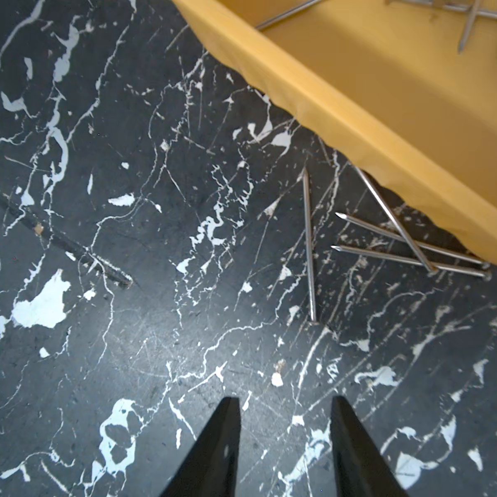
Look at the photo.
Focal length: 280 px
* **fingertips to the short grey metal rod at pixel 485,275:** 11.1 cm
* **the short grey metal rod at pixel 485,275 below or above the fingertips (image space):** above
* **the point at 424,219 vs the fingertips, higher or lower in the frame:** higher
